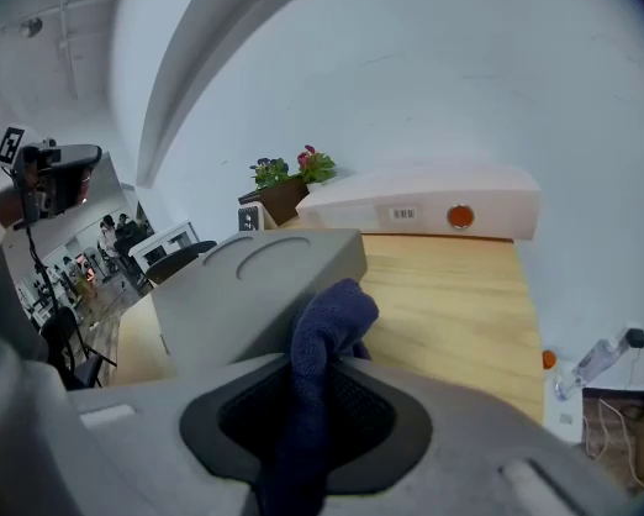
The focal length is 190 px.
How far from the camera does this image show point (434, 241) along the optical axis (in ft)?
0.685

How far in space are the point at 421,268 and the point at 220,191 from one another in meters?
1.020

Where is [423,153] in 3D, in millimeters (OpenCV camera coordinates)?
(223, -227, 352)

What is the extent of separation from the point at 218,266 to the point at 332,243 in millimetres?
142

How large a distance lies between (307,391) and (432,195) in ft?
0.707

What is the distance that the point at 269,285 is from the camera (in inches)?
5.48

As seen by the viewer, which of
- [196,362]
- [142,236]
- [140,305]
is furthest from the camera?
[142,236]

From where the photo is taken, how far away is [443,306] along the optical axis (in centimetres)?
13.2

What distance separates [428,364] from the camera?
9.9 cm

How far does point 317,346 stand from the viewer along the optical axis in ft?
0.308

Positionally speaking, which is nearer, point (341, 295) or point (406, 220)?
point (341, 295)

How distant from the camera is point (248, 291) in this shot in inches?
5.48

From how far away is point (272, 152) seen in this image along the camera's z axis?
574 millimetres

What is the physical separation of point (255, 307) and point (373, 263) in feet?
0.457

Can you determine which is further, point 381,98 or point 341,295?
point 381,98

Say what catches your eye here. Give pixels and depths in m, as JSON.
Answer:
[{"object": "dark blue cloth", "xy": [322, 328], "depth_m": 0.099}]

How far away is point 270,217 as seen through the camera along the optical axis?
0.410m

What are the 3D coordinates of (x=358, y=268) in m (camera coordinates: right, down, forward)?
(0.036, 0.010, 0.181)
